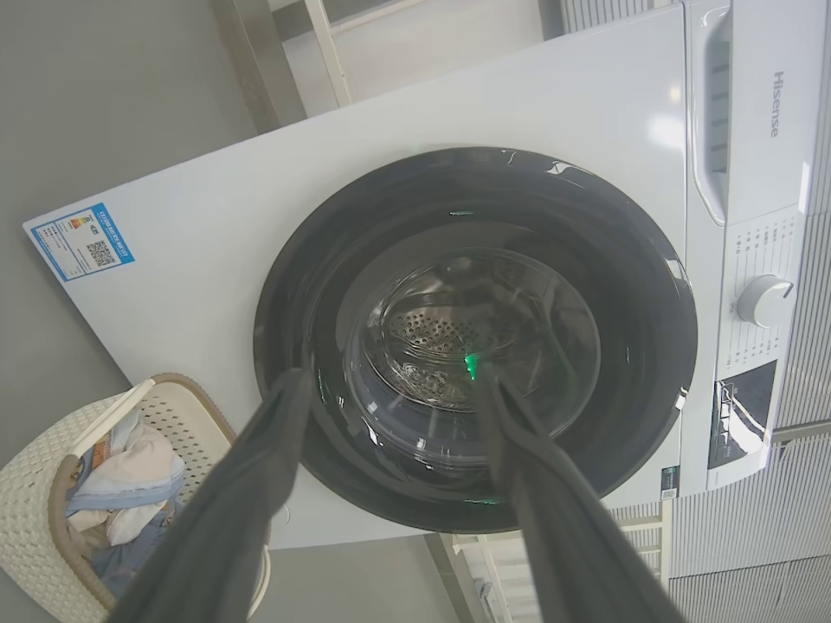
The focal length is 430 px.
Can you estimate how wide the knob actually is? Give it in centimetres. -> 5.4 cm.
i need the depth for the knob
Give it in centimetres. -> 43.9 cm.
